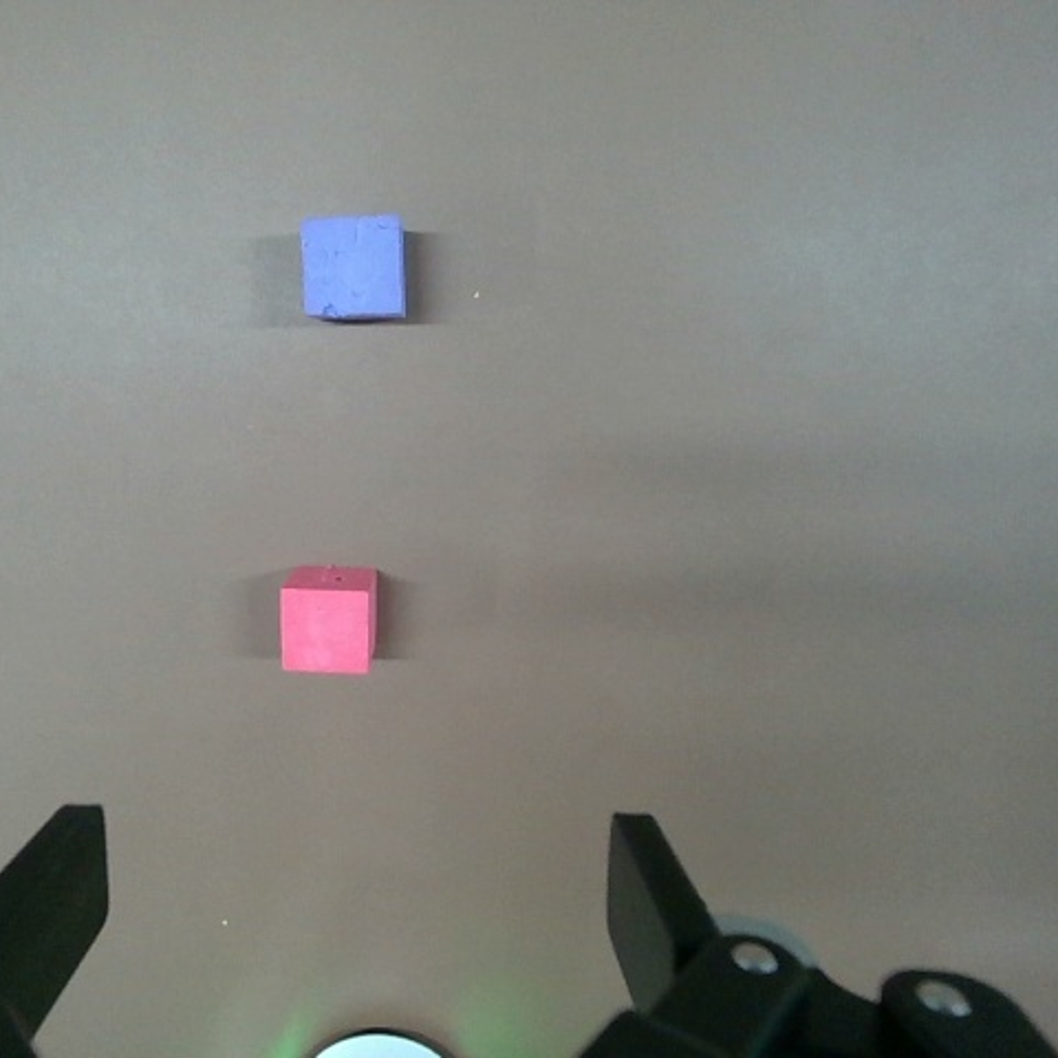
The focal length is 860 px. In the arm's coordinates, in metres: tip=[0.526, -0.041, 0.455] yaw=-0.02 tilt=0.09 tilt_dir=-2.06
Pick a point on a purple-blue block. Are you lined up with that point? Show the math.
Purple-blue block: pixel (353, 254)
Going straight down, the gripper lands at: (424, 517)
Gap right in the image ≈ -0.038 m
Gap up in the image ≈ 0.174 m
Image right, in the arm's axes = (cos(yaw), sin(yaw)) = (cos(-0.02), sin(-0.02)) = (1.000, -0.020)
Image up, in the arm's axes = (-sin(yaw), cos(yaw)) = (0.020, 1.000)
Move = gap right * image right + gap up * image up = -0.038 * (1.000, -0.020) + 0.174 * (0.020, 1.000) = (-0.035, 0.175) m
New position = tip + move = (0.526, -0.041) + (-0.035, 0.175) = (0.491, 0.134) m
Distance to move = sqrt((-0.035)^2 + 0.175^2) = 0.178 m
Lined up (within 0.02 m)? 0.178 >= 0.02, so no
